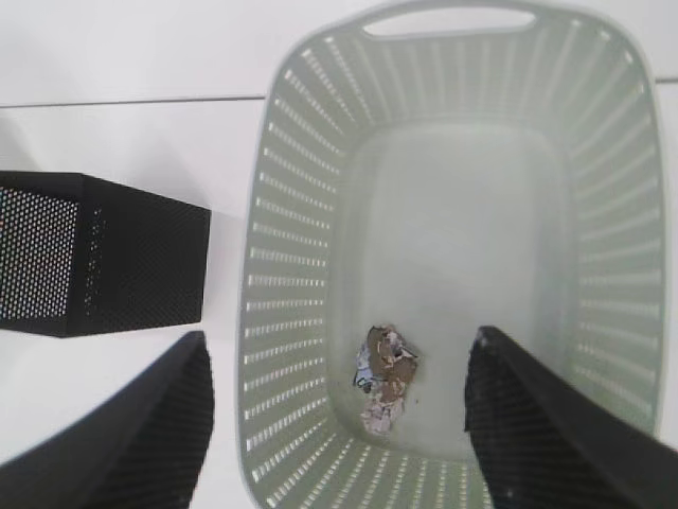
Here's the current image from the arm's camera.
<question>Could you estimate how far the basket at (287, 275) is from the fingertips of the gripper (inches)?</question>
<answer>5.3 inches</answer>
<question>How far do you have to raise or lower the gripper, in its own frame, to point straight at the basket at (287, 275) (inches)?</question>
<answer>down 2.0 inches</answer>
